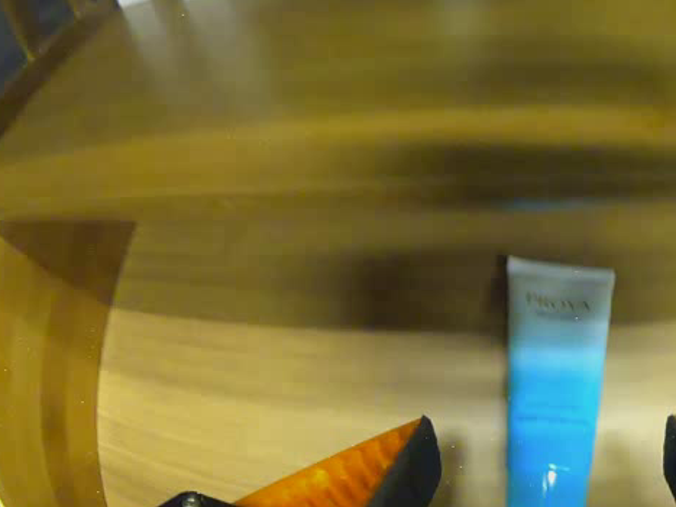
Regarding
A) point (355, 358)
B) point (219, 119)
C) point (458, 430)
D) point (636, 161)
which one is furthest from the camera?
point (355, 358)

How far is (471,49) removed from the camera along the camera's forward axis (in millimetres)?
127

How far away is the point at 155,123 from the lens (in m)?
0.157

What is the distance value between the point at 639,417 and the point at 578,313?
0.194 ft

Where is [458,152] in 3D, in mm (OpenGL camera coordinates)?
(27, 27, -107)

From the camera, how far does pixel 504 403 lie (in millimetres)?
180

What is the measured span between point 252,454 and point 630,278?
202mm

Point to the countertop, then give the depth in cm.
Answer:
(508, 78), 11.6 cm

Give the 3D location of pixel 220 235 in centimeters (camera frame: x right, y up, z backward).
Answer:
(-6.9, 1.0, -26.8)

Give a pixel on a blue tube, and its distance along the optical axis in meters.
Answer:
(552,390), 0.163 meters

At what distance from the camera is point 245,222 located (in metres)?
0.267

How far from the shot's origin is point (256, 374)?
0.223 m

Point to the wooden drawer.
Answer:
(45, 368)

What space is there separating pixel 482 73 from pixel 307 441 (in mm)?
181

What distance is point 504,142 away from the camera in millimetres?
104

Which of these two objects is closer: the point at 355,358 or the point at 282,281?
the point at 355,358

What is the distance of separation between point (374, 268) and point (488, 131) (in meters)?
0.129

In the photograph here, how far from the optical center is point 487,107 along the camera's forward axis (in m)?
0.112

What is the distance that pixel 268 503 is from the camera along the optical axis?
3.99 inches

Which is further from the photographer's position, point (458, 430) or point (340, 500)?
point (458, 430)
